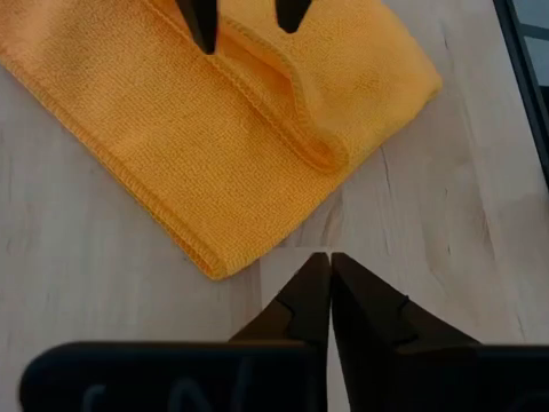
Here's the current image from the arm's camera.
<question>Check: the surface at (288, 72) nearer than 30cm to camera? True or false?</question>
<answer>True</answer>
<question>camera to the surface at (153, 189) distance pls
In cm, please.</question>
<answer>16.7cm</answer>
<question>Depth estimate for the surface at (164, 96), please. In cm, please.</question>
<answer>18.4cm</answer>
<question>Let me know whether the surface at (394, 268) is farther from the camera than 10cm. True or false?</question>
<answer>True</answer>
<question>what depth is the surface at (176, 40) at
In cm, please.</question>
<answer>19.1cm</answer>
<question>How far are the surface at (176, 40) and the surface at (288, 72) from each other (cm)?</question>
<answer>6.0cm</answer>
